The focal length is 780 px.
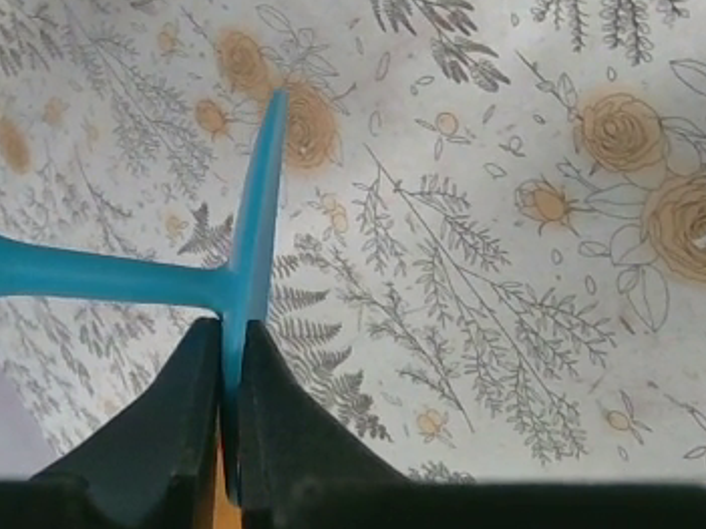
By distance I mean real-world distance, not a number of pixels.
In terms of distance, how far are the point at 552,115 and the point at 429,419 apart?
6.41 inches

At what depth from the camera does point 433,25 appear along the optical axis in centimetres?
29.5

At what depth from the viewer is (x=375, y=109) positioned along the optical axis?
327 mm

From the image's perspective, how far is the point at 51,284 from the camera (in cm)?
13.7

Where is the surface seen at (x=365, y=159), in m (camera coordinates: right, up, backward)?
(0.005, 0.045, -0.340)

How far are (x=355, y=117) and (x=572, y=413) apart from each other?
0.492ft

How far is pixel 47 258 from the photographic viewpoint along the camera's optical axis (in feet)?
0.45

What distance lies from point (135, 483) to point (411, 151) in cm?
26.4

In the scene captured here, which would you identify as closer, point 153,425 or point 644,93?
point 153,425

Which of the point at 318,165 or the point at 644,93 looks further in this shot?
the point at 318,165

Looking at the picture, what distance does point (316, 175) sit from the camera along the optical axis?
361 millimetres

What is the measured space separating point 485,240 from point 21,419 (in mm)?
542

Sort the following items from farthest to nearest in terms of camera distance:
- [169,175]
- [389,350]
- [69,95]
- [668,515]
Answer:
[69,95], [169,175], [389,350], [668,515]

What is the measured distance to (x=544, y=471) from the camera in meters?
0.35

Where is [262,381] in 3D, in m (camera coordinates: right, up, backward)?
(-0.013, -0.016, -0.109)

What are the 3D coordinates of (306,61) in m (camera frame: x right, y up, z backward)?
(-0.020, 0.088, -0.337)

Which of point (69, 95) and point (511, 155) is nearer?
point (511, 155)

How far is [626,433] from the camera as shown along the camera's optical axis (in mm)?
320

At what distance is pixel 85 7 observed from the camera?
410mm

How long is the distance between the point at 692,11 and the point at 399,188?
130 mm

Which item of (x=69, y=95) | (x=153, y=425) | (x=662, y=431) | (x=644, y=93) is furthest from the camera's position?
(x=69, y=95)

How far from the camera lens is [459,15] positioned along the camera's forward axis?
288 millimetres

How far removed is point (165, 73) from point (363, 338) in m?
0.17
